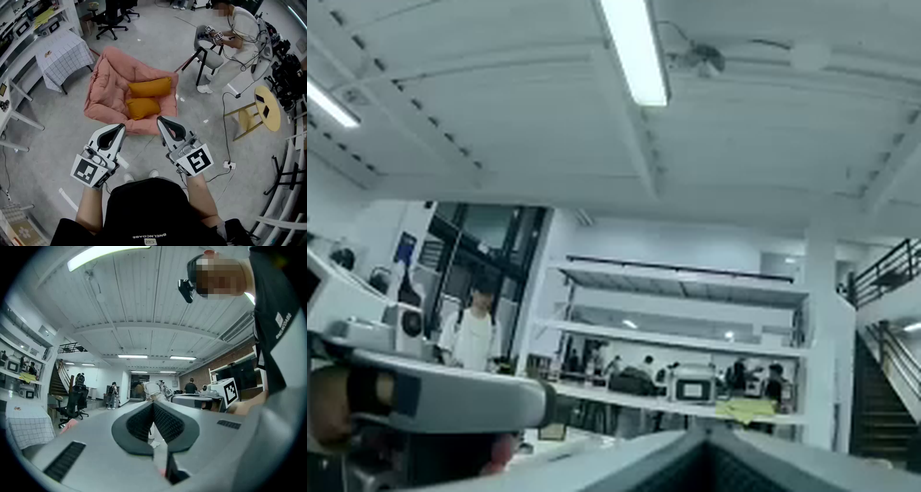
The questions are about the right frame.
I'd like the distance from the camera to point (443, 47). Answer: approx. 218.6 centimeters
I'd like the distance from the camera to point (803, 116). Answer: approx. 195.1 centimeters
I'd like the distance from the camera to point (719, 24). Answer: approx. 158.1 centimeters
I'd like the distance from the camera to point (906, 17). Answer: approx. 112.0 centimeters
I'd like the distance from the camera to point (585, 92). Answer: approx. 232.0 centimeters
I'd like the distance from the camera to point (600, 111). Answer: approx. 246.9 centimeters
